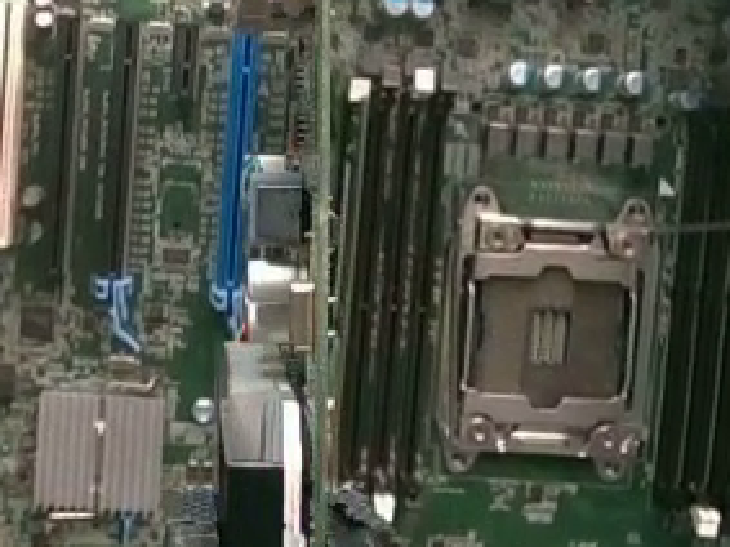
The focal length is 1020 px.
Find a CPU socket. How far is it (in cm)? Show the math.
Position in the image: (545, 354)
Edges: (540, 456), (556, 224)
Apparent span = √((556 - 540)² + (456 - 224)²) = 233 px
True span ≈ 8.3 cm
Depth = focal length × true span / apparent span = 1020 × 8.3 / 233 = 36.3 cm
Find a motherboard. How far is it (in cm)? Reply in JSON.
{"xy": [550, 109], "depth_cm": 35.9}
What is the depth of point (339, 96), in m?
0.357
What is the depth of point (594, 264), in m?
0.358
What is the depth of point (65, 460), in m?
0.357
